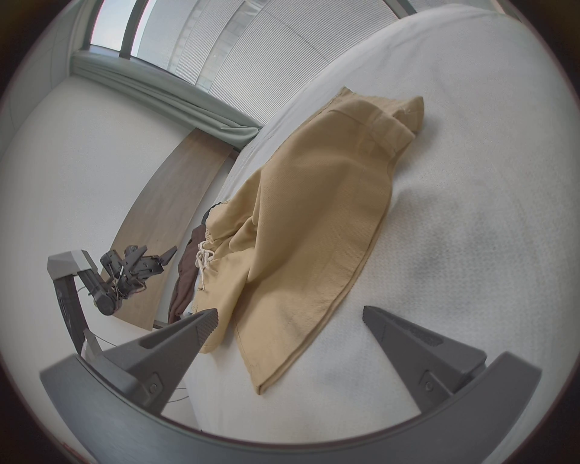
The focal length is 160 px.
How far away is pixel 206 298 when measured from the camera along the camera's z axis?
0.284 metres

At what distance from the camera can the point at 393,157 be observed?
0.277 feet

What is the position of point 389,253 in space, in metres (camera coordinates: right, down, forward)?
(0.056, 0.012, 0.078)

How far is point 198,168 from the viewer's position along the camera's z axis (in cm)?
102.1

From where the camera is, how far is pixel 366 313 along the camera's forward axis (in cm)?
7.1

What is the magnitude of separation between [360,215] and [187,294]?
479mm

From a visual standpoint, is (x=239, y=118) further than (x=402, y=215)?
Yes

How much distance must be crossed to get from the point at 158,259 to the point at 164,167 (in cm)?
90.8

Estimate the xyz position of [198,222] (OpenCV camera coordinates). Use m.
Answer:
(-0.600, -0.068, 0.953)

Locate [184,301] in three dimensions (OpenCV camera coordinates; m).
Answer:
(-0.294, 0.193, 0.371)

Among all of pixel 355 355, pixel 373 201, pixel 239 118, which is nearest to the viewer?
pixel 355 355

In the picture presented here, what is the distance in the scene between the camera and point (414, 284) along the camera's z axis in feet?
0.202

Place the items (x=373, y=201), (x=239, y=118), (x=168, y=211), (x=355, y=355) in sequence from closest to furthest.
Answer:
(x=355, y=355)
(x=373, y=201)
(x=168, y=211)
(x=239, y=118)

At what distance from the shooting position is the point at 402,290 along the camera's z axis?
2.57 inches

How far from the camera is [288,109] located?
1.934 ft

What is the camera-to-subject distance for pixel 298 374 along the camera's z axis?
0.276ft

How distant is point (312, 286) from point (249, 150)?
905mm

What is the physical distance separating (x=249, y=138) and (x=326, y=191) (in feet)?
4.187

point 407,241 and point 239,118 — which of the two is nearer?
point 407,241

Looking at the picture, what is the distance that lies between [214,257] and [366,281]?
30.7 cm

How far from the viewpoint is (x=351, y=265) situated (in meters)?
0.094

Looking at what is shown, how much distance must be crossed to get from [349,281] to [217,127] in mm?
1372

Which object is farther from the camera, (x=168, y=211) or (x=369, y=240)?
(x=168, y=211)
